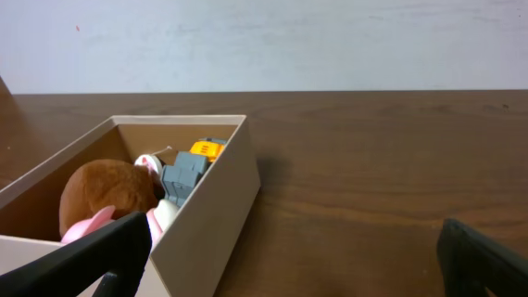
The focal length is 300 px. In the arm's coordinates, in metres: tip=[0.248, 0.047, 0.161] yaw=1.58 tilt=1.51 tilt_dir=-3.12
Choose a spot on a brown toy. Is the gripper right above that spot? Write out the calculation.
Brown toy: pixel (110, 182)
Going straight down, the gripper lands: below the image
Gap right in the image ≈ -0.191 m
Gap up in the image ≈ 0.161 m
Image right, in the arm's axes = (cos(yaw), sin(yaw)) = (cos(1.58), sin(1.58)) = (-0.009, 1.000)
Image up, in the arm's axes = (-sin(yaw), cos(yaw)) = (-1.000, -0.009)
Move = gap right × image right + gap up × image up = -0.191 × (-0.009, 1.000) + 0.161 × (-1.000, -0.009) = (-0.159, -0.192) m
New position = tip + move = (0.248, 0.047) + (-0.159, -0.192) = (0.089, -0.145) m
Distance to move = √((-0.159)² + (-0.192)²) = 0.249 m
Lined up (within 0.02 m)? 0.249 ≥ 0.02, so no
